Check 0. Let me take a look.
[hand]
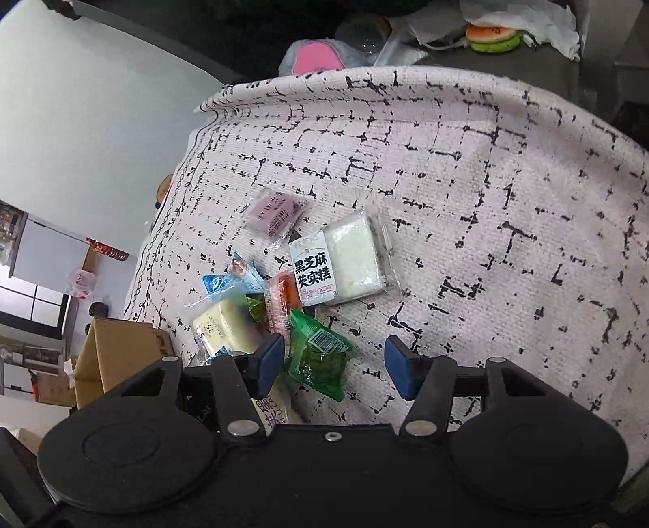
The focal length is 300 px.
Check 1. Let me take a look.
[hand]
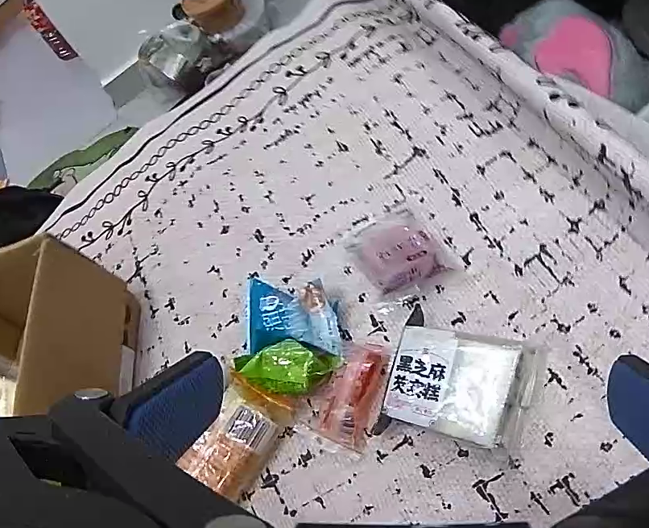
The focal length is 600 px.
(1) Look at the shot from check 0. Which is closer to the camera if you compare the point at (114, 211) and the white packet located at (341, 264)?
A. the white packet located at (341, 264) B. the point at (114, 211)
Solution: A. the white packet located at (341, 264)
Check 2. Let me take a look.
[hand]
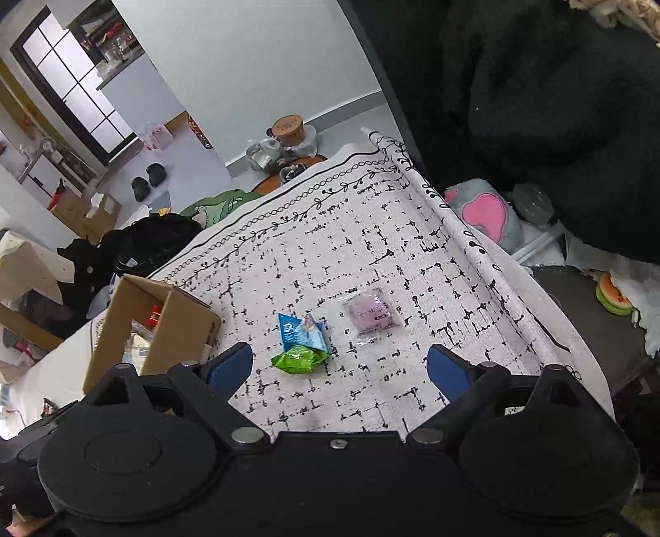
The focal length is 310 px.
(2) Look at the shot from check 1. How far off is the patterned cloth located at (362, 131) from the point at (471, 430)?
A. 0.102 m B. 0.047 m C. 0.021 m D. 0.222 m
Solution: D. 0.222 m
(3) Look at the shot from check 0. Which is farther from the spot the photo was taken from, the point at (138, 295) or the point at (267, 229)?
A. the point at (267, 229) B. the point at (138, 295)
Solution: B. the point at (138, 295)
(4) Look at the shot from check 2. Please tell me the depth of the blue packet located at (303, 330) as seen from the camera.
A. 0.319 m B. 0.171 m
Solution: A. 0.319 m
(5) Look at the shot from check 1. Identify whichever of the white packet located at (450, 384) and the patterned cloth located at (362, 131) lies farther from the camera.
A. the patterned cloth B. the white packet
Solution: A. the patterned cloth
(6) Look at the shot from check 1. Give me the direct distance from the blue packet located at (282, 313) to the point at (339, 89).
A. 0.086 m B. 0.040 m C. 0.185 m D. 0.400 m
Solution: C. 0.185 m
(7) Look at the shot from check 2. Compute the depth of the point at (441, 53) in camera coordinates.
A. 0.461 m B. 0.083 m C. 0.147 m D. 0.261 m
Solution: D. 0.261 m
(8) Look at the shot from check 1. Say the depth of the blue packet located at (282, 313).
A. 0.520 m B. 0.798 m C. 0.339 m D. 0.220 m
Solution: C. 0.339 m
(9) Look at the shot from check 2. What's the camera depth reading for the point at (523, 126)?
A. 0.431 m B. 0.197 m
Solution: B. 0.197 m
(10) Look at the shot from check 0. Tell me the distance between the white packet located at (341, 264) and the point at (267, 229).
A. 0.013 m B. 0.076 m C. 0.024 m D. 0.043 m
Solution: B. 0.076 m
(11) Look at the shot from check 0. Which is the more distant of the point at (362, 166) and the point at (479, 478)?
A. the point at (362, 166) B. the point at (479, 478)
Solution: A. the point at (362, 166)
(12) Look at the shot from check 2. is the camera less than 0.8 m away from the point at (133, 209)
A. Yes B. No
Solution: B. No
